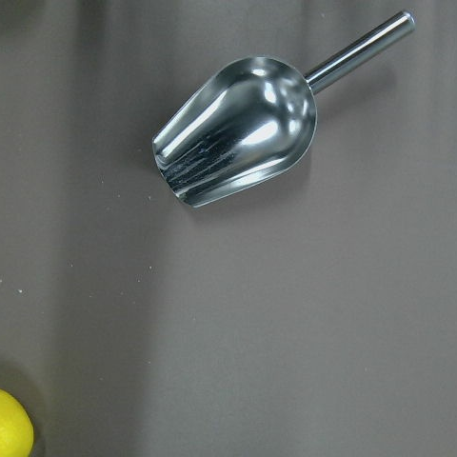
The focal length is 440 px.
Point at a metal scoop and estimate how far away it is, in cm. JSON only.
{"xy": [247, 126], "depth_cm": 36.5}
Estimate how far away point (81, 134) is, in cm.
39.0
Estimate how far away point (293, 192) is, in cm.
39.7
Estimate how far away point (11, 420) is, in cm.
36.4
